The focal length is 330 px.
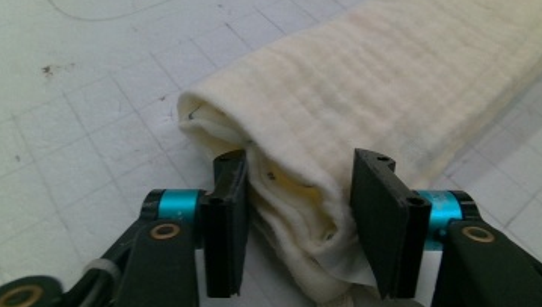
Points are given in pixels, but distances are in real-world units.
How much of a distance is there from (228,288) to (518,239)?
0.343ft

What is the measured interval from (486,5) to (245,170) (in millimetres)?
133

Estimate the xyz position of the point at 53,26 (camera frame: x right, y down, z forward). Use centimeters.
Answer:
(-10.4, -6.0, 15.6)

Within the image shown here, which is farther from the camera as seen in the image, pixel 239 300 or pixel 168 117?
pixel 168 117

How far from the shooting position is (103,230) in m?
0.106

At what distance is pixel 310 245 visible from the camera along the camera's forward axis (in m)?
0.084

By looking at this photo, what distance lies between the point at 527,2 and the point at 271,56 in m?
0.127

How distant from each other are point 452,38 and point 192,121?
10.1 cm

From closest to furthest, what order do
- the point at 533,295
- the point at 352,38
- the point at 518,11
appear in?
the point at 533,295
the point at 352,38
the point at 518,11

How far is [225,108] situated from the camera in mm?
92

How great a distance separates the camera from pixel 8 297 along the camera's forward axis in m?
0.051

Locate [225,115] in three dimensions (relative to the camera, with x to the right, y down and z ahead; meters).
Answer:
(-0.013, -0.011, 0.094)

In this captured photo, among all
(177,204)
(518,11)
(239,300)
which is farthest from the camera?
(518,11)

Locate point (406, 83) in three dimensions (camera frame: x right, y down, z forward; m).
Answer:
(0.044, -0.022, 0.106)

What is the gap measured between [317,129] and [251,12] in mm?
102

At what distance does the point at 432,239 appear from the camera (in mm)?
74

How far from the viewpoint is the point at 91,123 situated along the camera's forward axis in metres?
0.128

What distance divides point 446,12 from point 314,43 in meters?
0.064

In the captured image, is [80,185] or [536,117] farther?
[536,117]

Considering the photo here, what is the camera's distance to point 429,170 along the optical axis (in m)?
0.103

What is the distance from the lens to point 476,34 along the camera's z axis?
12.7 centimetres

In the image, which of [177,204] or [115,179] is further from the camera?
[115,179]

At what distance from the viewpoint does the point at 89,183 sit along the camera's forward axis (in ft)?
0.375
